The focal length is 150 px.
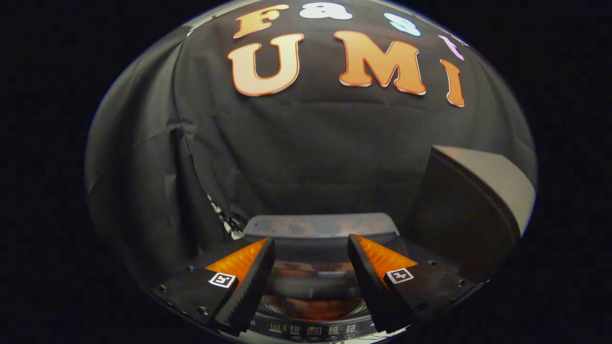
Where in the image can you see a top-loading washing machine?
(319, 224)

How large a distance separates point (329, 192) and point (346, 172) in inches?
5.79

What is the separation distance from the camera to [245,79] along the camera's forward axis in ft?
1.593

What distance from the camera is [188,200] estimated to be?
21.65 inches

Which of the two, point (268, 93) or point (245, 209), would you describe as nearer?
point (268, 93)

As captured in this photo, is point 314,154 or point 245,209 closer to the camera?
point 314,154

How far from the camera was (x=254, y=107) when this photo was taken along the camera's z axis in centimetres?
56.4

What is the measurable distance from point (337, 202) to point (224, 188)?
2.068 feet

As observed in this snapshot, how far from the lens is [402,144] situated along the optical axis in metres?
0.581

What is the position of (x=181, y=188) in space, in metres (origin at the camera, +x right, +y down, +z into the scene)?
(-0.585, 0.074, 0.510)

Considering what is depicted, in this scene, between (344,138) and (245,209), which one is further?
(245,209)

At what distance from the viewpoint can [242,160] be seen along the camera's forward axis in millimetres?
714

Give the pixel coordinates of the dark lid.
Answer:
(471, 210)

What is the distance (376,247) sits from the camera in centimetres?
11.4

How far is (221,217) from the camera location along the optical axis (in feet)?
2.600

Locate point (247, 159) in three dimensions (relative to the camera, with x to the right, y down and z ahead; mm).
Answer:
(-305, -81, 708)

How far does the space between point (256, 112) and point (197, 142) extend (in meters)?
0.341

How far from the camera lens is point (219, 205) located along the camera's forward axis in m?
0.760

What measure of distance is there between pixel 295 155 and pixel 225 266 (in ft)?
2.027
